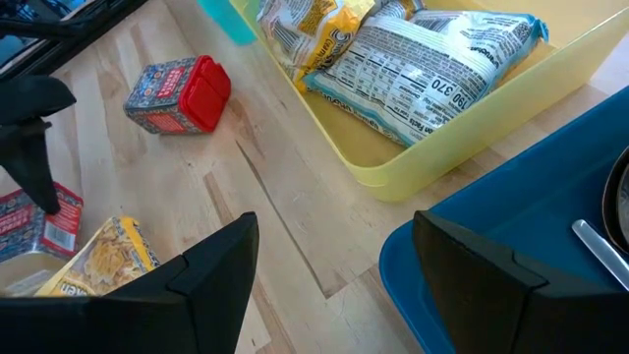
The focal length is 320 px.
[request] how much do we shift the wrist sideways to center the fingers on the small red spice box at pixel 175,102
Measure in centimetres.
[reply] left: 13.2 centimetres
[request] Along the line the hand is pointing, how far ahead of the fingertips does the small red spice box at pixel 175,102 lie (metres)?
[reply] 0.190 metres
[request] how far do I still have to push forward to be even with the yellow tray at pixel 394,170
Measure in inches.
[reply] 2.3 inches
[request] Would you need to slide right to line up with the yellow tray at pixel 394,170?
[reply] yes
